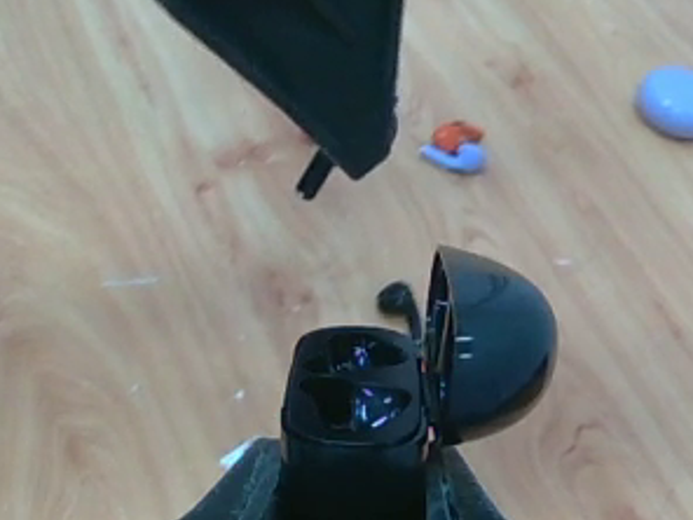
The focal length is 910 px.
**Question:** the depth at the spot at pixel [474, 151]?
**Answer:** 46.9 centimetres.

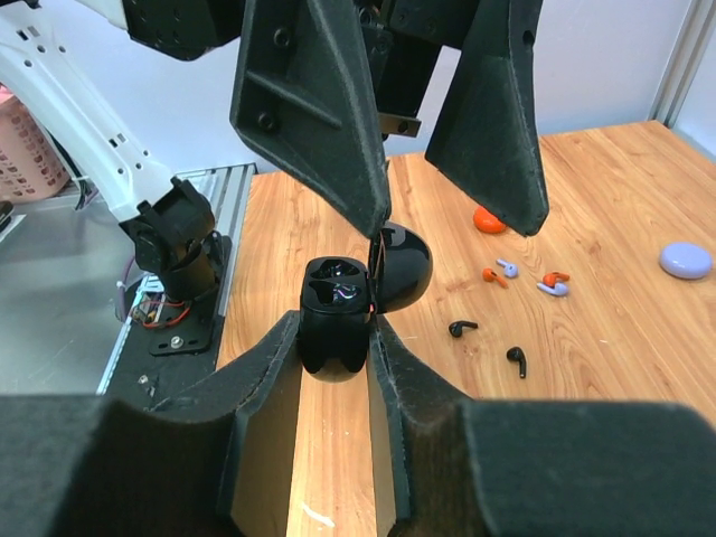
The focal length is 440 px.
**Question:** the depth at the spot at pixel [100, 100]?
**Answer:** 41.4 centimetres.

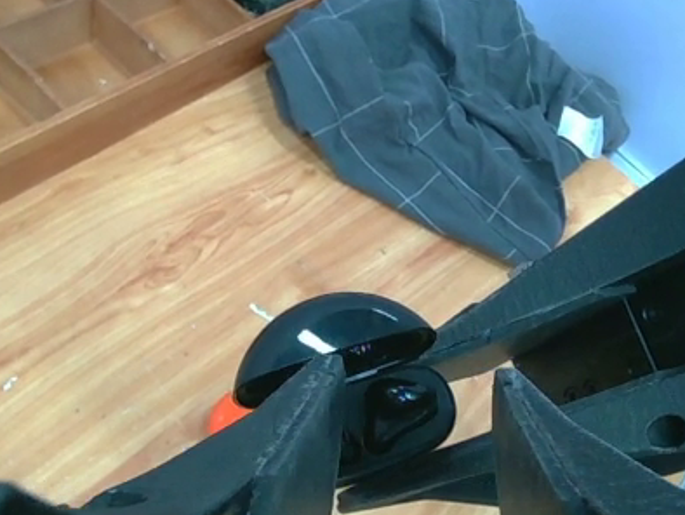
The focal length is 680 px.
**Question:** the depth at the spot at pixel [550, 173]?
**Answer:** 55.8 centimetres.

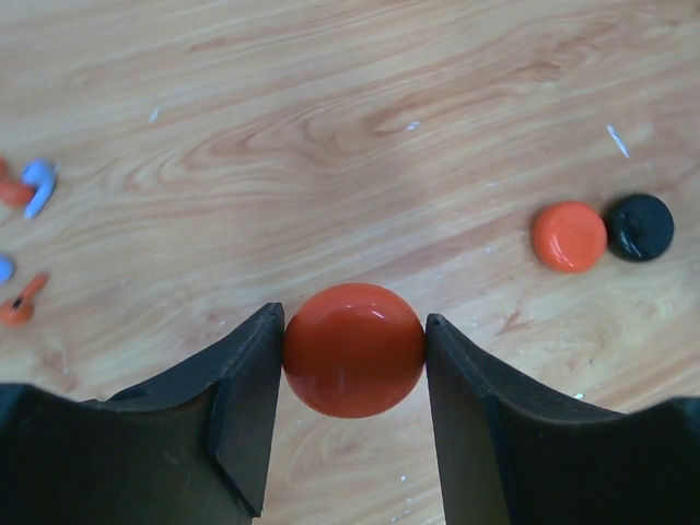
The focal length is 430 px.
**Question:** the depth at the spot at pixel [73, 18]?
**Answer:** 25.9 centimetres.

